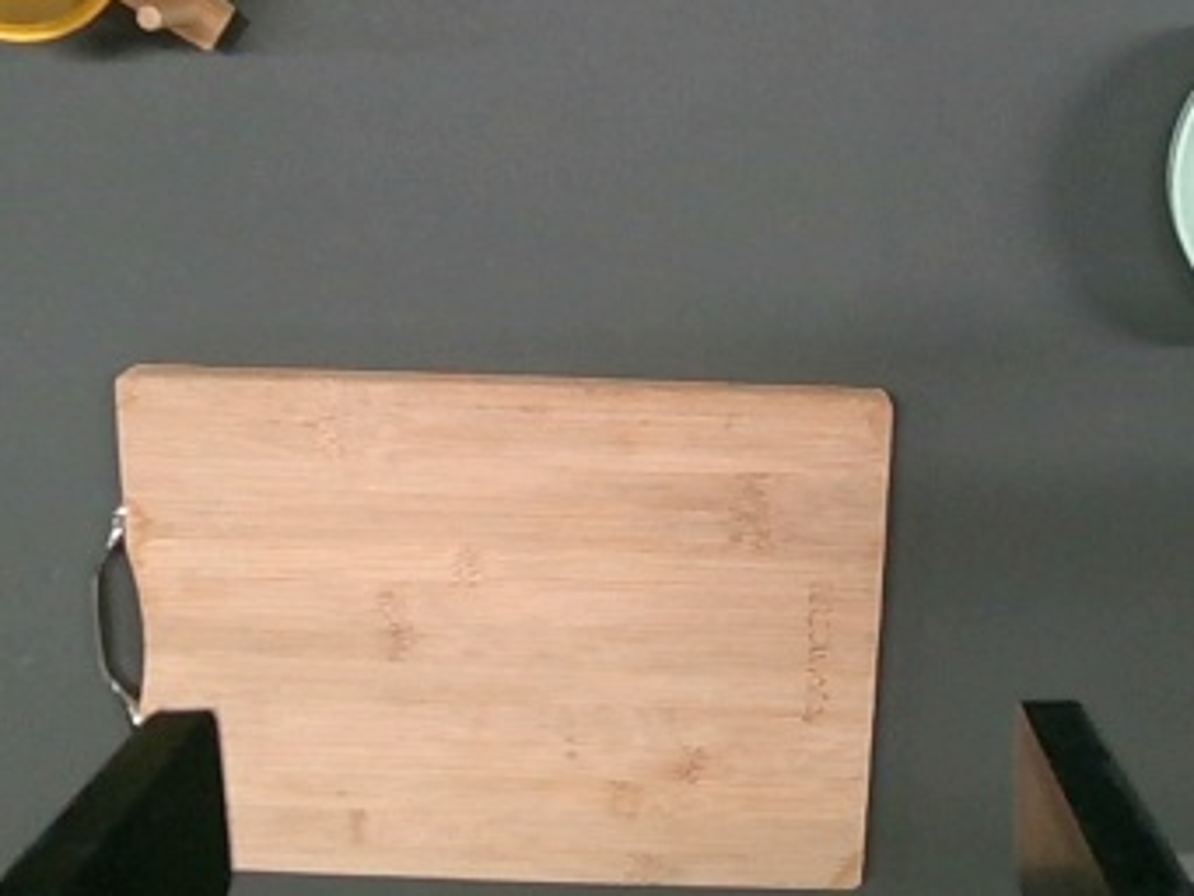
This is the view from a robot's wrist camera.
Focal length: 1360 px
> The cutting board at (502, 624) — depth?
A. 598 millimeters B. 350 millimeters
A
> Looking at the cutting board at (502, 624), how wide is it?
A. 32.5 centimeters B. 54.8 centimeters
A
